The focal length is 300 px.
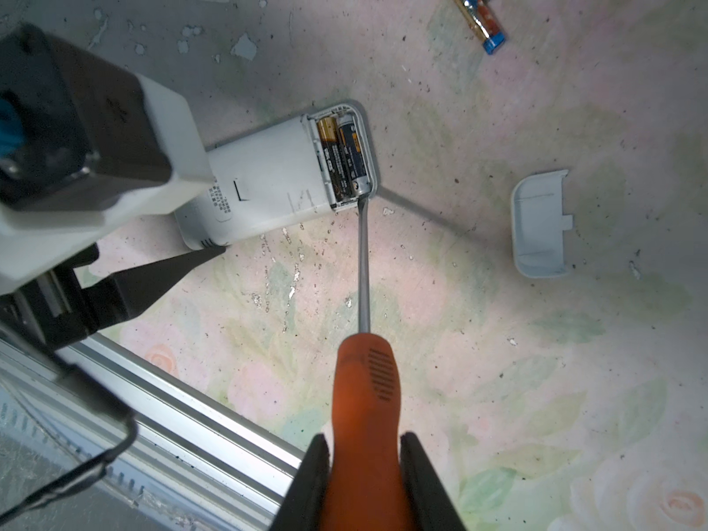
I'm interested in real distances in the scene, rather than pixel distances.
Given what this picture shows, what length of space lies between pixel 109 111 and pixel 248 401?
20.8 cm

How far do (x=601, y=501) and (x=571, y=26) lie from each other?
283 millimetres

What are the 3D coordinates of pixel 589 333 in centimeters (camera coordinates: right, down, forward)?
(14.9, 4.1, 18.4)

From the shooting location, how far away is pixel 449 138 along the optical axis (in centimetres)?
18.1

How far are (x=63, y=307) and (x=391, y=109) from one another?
0.186m

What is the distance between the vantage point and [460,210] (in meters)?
0.186

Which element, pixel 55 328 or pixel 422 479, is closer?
pixel 422 479

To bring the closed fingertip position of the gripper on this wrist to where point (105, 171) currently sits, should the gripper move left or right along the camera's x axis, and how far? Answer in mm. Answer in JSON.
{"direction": "left", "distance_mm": 60}

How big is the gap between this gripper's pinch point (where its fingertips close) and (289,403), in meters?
0.152

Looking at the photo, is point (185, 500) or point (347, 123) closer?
point (347, 123)

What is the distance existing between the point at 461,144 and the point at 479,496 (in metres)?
0.232

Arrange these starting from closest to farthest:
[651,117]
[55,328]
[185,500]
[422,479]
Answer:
[422,479] → [55,328] → [651,117] → [185,500]

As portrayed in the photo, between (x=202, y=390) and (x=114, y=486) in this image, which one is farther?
(x=114, y=486)

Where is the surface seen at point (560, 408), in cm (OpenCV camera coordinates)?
(13.9, 9.0, 19.4)

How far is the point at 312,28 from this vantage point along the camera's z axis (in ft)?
0.605

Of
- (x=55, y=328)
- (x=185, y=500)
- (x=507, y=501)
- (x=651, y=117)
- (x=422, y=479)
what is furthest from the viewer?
(x=185, y=500)

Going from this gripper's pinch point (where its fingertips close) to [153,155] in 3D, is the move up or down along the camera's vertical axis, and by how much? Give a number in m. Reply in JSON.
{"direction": "up", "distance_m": 0.083}

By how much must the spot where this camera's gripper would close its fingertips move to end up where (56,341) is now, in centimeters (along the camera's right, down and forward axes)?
(-11.8, -2.6, 2.8)

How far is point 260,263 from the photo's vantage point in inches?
8.40

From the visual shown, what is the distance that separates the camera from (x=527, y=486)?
206 millimetres

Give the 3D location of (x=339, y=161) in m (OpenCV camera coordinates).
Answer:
(-0.008, -0.059, 0.187)

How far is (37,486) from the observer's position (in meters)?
0.281

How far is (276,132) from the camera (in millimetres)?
188

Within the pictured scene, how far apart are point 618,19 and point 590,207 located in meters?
0.090

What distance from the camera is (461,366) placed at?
0.201m

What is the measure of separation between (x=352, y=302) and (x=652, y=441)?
0.215 meters

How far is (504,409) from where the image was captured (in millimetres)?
200
